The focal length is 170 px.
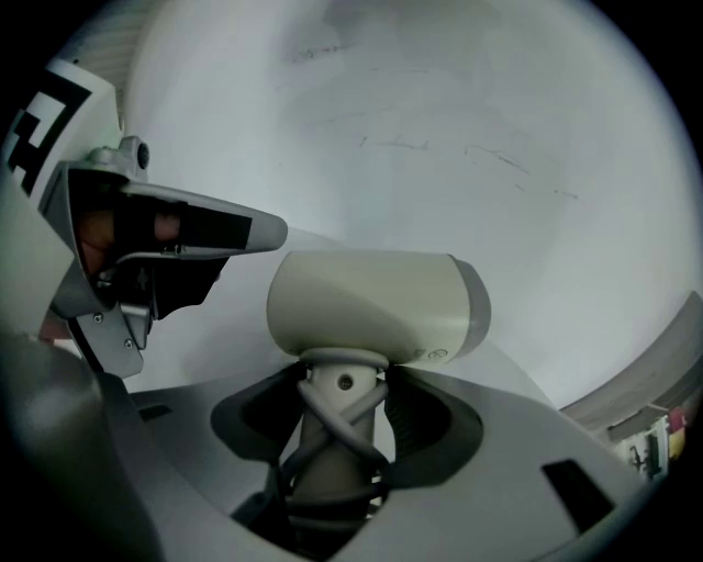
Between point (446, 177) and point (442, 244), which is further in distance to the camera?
point (442, 244)

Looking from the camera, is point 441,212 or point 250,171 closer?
point 441,212

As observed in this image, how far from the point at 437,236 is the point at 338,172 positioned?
16.7cm

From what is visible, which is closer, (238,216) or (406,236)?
(238,216)

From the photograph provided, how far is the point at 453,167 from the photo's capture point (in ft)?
0.50

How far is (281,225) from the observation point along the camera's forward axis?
0.363ft

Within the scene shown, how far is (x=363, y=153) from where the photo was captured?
0.19 m

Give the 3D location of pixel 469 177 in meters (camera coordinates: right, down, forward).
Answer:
(0.137, -0.120, 0.150)

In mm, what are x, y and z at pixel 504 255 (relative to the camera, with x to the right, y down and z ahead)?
(203, -34, 173)

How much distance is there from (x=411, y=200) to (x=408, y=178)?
28 millimetres

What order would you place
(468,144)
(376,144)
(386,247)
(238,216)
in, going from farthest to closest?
(386,247)
(376,144)
(468,144)
(238,216)

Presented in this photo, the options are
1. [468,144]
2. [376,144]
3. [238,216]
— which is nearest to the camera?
[238,216]

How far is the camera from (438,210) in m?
0.19

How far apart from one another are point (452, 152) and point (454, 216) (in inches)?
3.08

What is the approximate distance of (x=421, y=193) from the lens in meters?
0.19

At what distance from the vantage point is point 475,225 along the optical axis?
0.578ft

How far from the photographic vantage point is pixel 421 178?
17.7cm

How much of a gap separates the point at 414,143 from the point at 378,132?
0.05m

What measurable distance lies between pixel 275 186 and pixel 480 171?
32.7 cm

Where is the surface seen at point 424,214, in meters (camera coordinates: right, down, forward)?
(0.096, -0.087, 0.200)

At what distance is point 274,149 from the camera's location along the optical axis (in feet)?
0.76

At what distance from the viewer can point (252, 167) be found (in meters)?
0.27

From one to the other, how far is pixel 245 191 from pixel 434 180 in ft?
1.25
